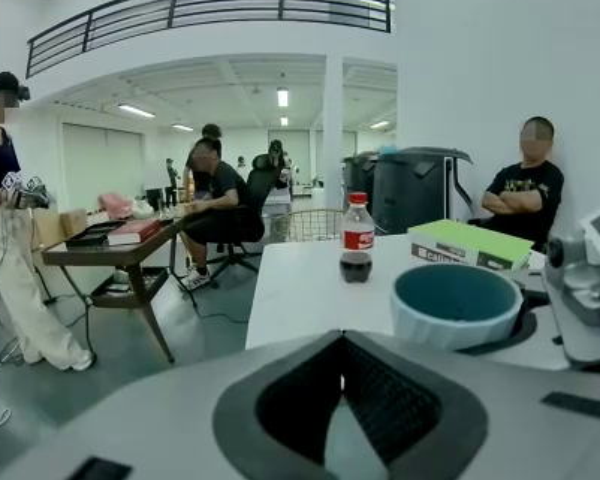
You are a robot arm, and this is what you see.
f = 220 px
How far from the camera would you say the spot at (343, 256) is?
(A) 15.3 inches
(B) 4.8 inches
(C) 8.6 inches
A
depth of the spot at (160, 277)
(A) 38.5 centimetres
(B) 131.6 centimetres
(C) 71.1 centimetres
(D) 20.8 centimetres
B
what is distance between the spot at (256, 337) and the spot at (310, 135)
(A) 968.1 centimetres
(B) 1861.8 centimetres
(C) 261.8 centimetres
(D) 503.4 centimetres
D
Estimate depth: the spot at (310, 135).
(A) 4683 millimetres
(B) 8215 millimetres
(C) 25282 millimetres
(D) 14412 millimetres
A
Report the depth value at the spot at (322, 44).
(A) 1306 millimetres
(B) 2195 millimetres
B
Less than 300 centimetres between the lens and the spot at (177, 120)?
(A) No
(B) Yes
A
